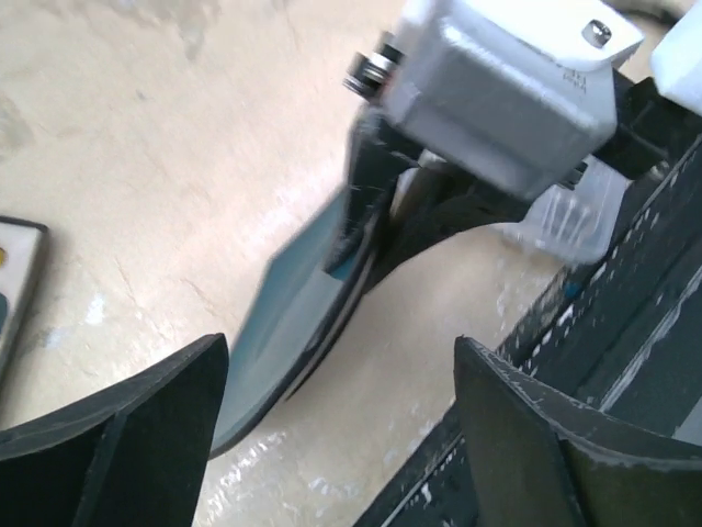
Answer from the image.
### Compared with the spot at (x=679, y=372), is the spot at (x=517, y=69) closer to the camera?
Yes.

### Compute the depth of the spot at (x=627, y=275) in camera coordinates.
Approx. 0.369 metres.

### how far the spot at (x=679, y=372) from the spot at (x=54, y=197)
Approx. 0.512 metres.

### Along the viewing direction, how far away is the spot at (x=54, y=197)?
Approx. 0.395 metres.

